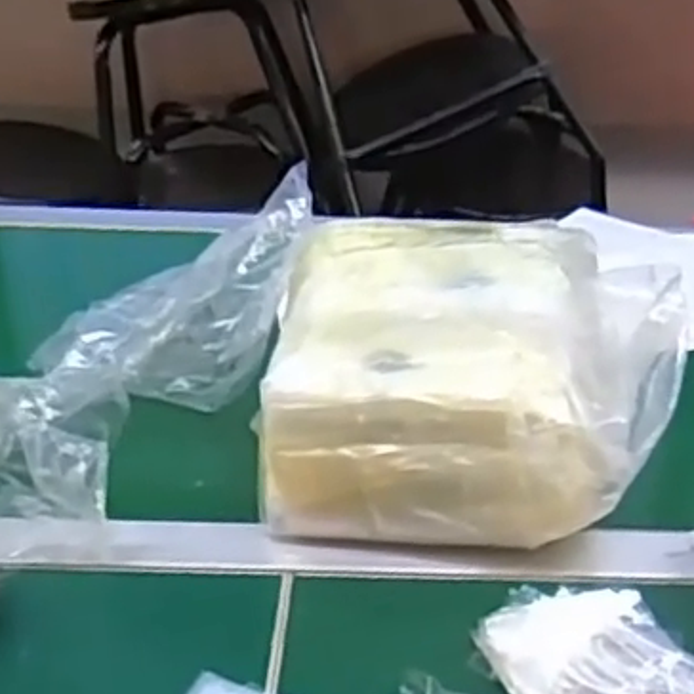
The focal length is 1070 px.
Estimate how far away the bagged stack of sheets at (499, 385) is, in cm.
66.5
